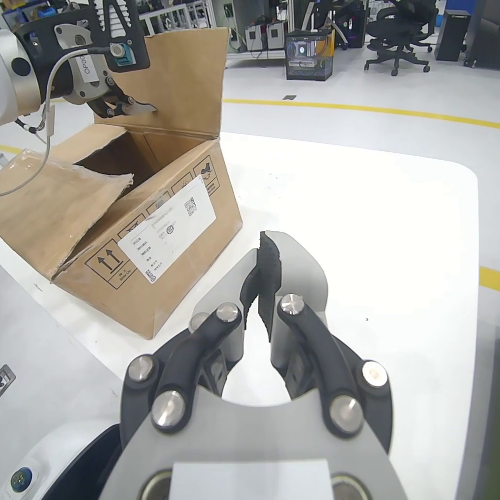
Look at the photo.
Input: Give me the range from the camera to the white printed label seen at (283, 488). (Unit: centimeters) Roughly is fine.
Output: I'd estimate 5 cm.
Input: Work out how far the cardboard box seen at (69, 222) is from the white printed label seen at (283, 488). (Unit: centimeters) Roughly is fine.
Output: About 27 cm.
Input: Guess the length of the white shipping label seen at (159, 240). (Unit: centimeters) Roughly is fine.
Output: That's around 12 cm.
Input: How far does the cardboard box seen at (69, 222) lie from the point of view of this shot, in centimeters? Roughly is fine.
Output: Close to 22 cm.
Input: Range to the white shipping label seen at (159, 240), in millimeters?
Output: Somewhere near 272 mm.
